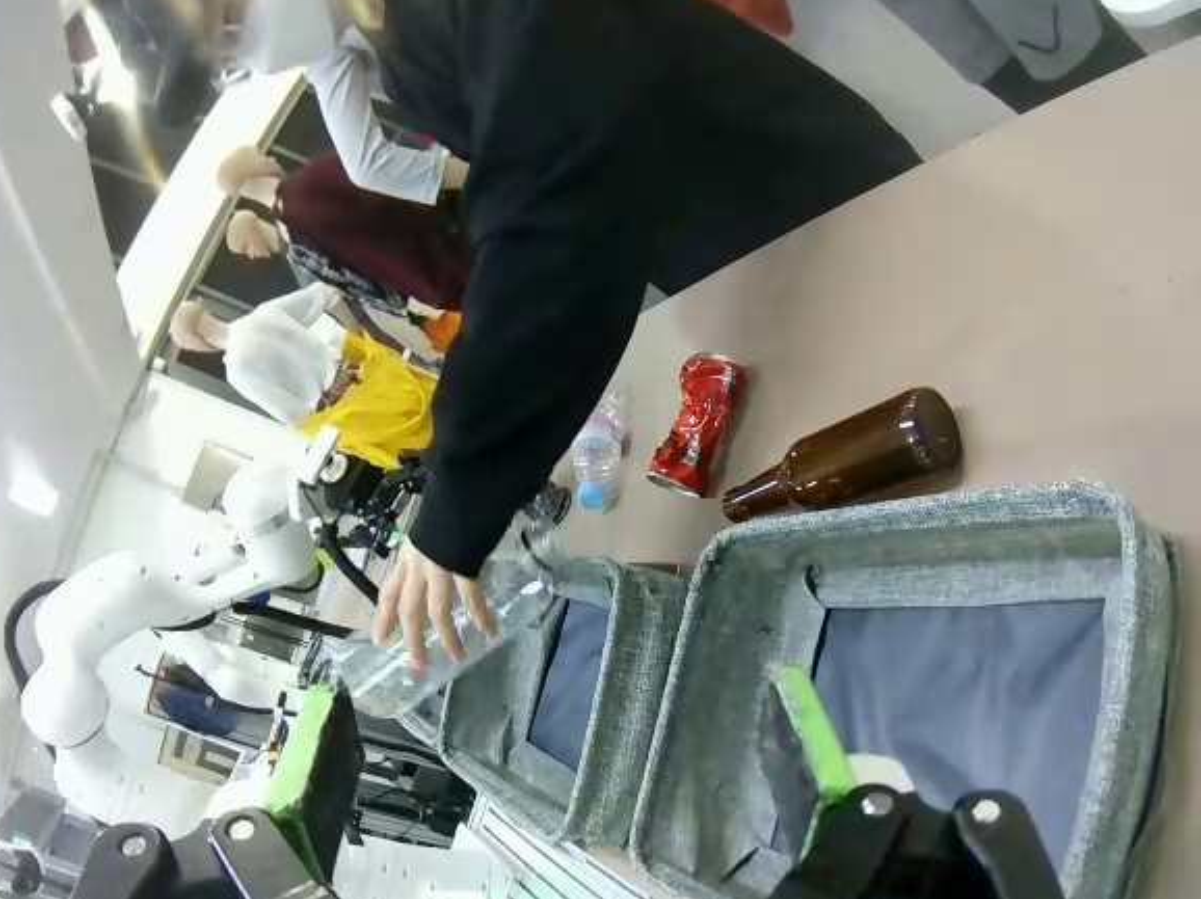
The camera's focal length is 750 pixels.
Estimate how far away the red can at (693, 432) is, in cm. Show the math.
Real size ≈ 12.7 cm
Edge pixels: (674, 491), (719, 355)
Apparent size = √((719 - 674)² + (491 - 355)²) = 143 px
Depth = focal length · real size / apparent size = 750 · 12.7 / 143 = 66.6 cm
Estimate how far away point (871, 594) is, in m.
0.426
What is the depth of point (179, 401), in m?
5.743
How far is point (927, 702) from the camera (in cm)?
36.2
